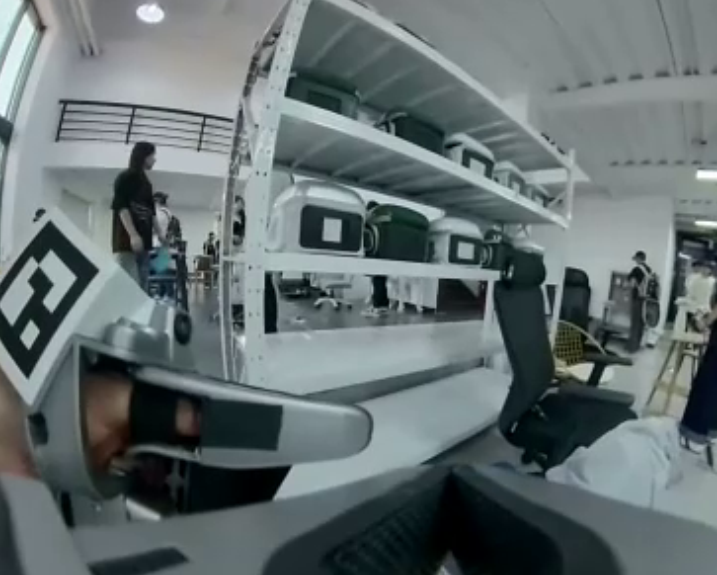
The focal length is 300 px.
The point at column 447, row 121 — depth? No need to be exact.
5 feet
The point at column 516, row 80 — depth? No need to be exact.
7 feet
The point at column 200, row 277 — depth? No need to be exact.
19 feet
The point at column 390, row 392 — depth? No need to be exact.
6 feet
